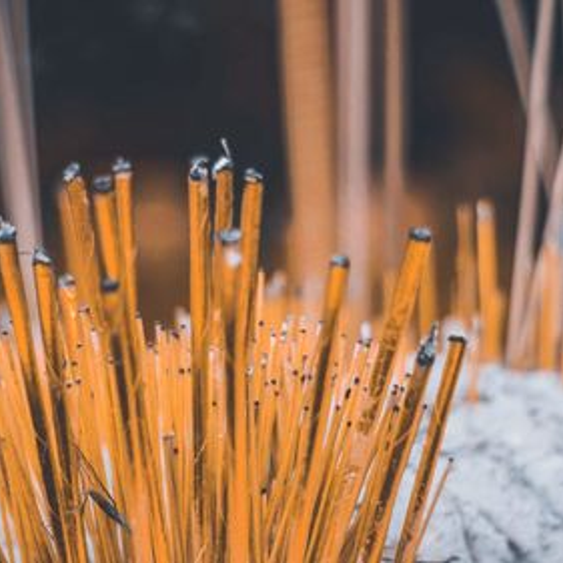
1. how wide would u say the thin incense stick at (431, 449) is
Tell me briefly.
My estimate is 4 mm.
2. Guess how far the thin incense stick at (431, 449) is from the lens. Tell me briefly.
I'd say 444 mm.
